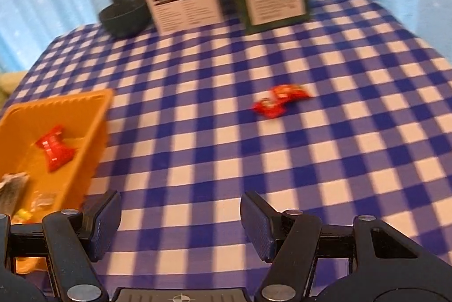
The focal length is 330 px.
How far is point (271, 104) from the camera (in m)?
0.401
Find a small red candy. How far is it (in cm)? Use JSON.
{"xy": [269, 108], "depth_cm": 39.9}
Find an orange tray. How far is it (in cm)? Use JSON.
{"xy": [10, 150], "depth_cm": 48.0}
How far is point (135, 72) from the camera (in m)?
0.585
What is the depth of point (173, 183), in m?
0.378
